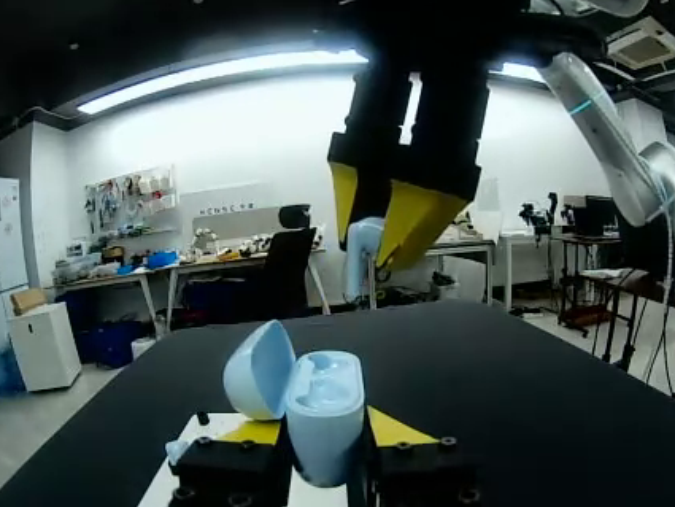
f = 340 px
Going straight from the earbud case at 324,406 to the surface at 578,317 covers 3.03 metres.
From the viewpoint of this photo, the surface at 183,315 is 2.51 metres away.
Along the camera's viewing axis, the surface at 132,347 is 2.28 metres out.
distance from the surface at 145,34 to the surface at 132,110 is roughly 1.04 metres
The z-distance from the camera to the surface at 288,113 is 3.04 metres.
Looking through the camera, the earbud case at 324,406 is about 0.09 metres away.
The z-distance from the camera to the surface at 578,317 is 2.27 metres.
